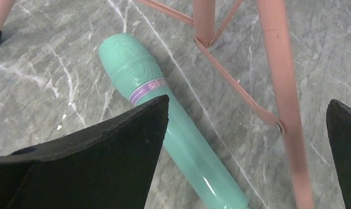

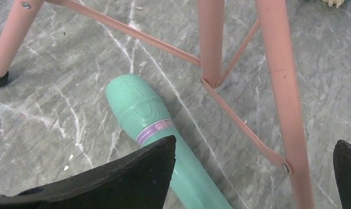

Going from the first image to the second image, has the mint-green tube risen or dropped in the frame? dropped
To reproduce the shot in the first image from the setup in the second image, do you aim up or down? down
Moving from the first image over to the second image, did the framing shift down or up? up
